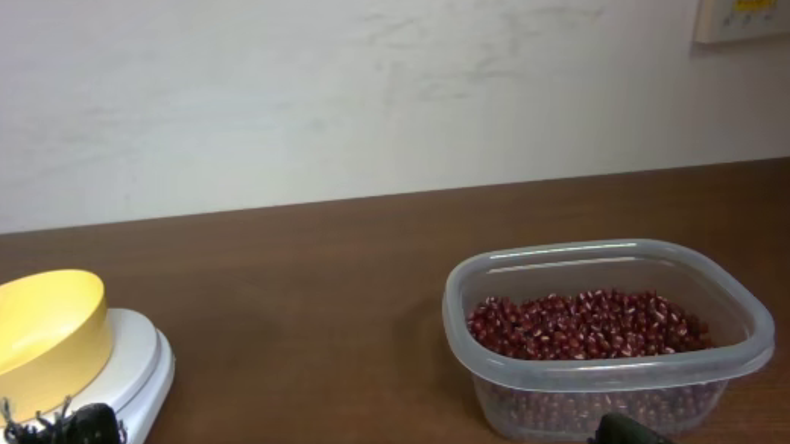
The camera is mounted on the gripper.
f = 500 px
[request] Choose right or left: which side of the scale at 129,385 is the gripper on in the image?
A: left
B: right
[reply] B
[request] Gripper fixed: must the bowl at 15,347 move left to align with it?
A: Yes
B: No
[reply] B
[request] Would going 50 centimeters forward leave the gripper's fingertips short of the bowl at 15,347?
A: No
B: Yes
[reply] A
